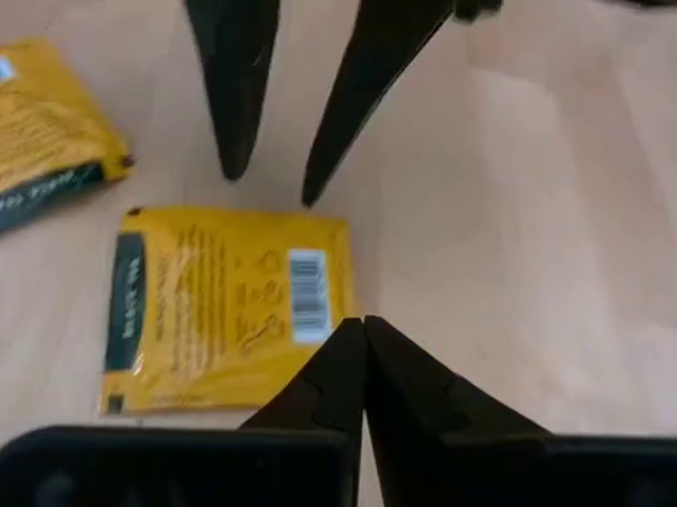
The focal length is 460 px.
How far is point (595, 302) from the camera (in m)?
0.176
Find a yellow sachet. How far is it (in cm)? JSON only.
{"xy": [231, 296], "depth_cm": 13.9}
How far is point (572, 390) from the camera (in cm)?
15.5
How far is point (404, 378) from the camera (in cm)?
7.3
